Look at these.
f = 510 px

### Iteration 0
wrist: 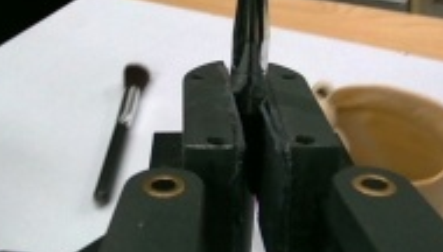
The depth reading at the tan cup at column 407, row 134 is 0.271 m.

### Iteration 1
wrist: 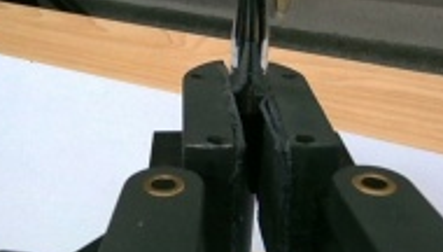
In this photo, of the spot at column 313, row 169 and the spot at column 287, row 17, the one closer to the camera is the spot at column 313, row 169.
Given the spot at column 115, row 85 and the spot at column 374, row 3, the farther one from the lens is the spot at column 374, row 3.

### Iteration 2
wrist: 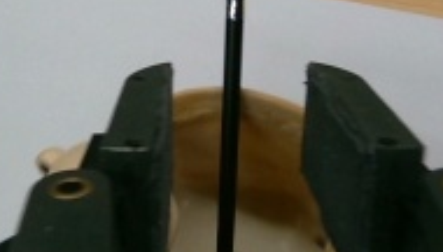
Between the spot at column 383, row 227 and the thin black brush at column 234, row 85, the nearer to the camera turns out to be the spot at column 383, row 227.
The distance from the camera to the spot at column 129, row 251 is 0.084 m.
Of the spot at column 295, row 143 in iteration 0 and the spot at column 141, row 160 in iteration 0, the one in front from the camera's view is the spot at column 295, row 143 in iteration 0.
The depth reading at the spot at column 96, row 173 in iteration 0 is 0.368 m.
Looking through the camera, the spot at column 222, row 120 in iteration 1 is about 0.086 m away.
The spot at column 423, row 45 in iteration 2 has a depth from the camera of 0.272 m.
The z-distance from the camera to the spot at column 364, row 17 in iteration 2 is 0.290 m.
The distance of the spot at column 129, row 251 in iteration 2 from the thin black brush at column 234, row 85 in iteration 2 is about 0.087 m.
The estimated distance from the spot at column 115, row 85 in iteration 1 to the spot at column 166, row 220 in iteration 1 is 0.319 m.
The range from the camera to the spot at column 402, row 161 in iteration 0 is 0.280 m.
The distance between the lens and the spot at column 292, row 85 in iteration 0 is 0.099 m.
